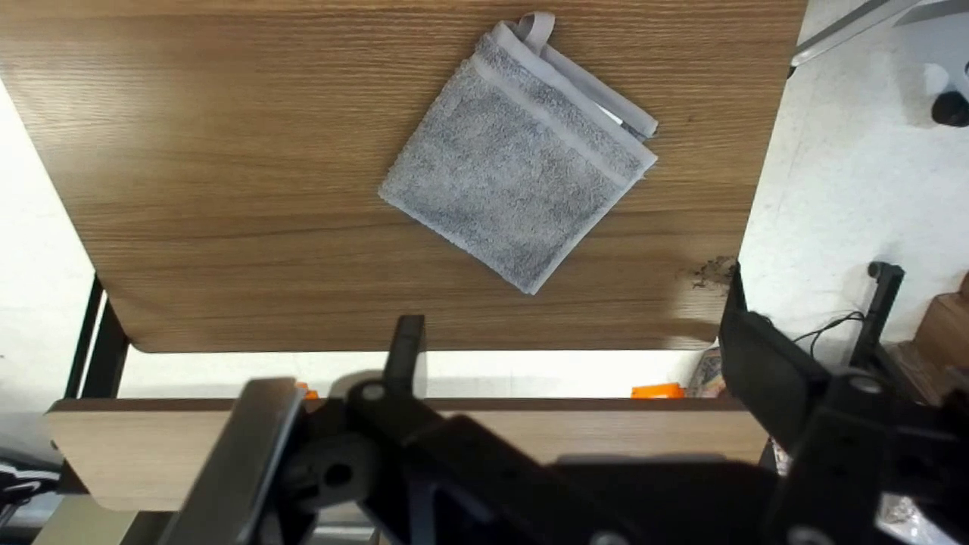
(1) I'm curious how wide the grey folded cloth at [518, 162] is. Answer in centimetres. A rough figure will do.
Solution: 17 centimetres
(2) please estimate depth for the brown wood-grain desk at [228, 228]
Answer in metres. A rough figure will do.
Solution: 0.53 metres
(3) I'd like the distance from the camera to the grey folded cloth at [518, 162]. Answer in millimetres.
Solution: 472 millimetres
